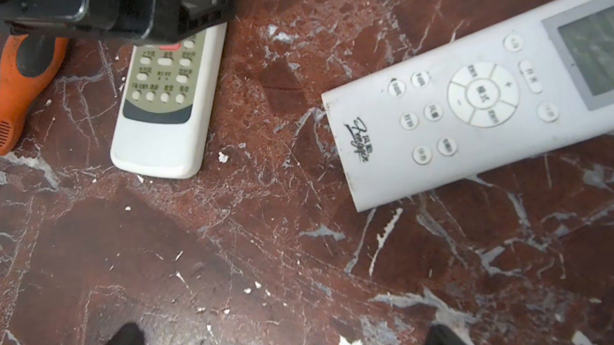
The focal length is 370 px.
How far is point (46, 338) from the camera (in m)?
0.216
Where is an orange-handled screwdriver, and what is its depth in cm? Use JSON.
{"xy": [16, 93], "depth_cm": 23.9}
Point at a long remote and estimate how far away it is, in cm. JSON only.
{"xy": [549, 74], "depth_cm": 15.1}
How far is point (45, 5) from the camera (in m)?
0.128
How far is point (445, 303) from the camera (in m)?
0.159
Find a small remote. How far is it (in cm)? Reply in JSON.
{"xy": [165, 104], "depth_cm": 20.8}
